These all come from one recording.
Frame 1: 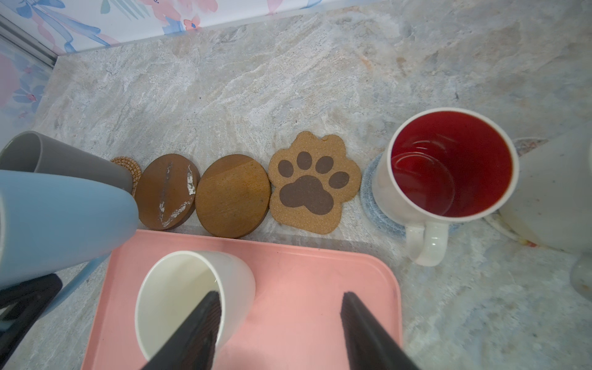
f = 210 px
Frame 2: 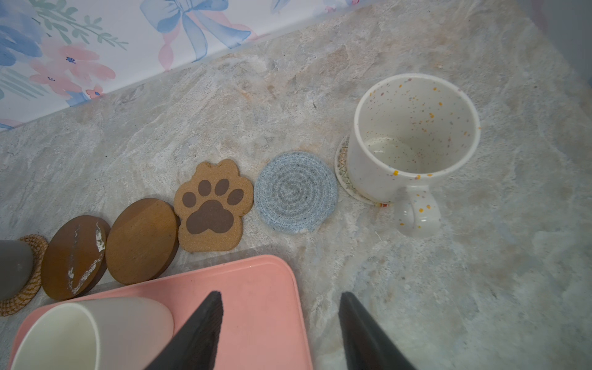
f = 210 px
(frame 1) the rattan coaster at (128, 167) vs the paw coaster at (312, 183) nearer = the paw coaster
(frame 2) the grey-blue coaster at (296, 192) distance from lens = 27 centimeters
